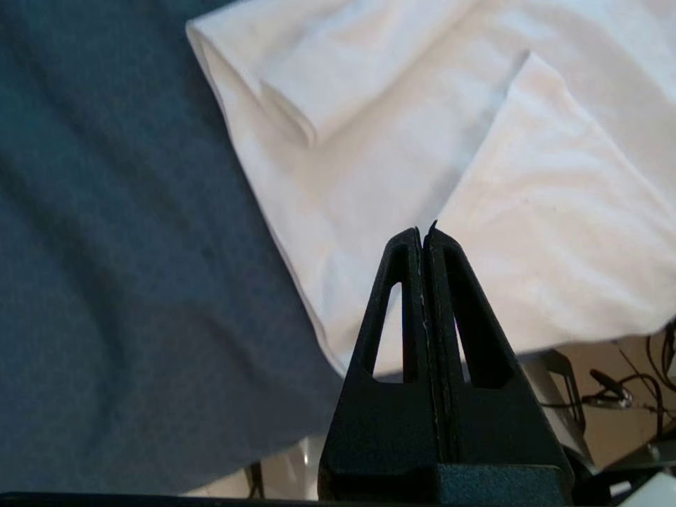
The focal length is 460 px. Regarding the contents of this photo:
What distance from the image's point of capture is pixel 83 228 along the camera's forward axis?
187 mm

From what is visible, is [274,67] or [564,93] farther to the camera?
[564,93]

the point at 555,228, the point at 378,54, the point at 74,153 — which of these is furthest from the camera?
the point at 555,228

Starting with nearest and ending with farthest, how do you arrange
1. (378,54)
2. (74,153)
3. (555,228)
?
(74,153)
(378,54)
(555,228)

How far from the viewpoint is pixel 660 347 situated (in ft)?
3.200

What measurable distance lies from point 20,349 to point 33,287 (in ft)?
0.080

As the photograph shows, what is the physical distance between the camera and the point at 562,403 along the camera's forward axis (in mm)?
662

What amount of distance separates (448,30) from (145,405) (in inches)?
9.30

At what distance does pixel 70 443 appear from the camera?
0.196 m

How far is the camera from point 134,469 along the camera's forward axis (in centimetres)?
20.9

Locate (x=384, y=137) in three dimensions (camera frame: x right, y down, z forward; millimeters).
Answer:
(24, -59, 231)

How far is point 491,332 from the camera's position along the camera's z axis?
92 mm

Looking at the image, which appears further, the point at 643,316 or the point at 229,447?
the point at 643,316

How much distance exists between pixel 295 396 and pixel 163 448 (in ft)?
0.206

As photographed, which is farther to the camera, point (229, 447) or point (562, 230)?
point (562, 230)

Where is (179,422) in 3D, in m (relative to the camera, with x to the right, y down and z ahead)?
(-0.071, 0.076, 0.213)

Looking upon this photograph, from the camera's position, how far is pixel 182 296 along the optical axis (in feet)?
0.653

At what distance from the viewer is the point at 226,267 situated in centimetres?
20.7

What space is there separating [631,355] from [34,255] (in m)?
1.106

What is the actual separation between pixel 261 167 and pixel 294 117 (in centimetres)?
2.8

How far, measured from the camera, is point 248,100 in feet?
0.683

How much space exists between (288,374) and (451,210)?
4.81 inches

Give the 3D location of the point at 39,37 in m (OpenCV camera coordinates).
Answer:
(-0.112, -0.082, 0.184)
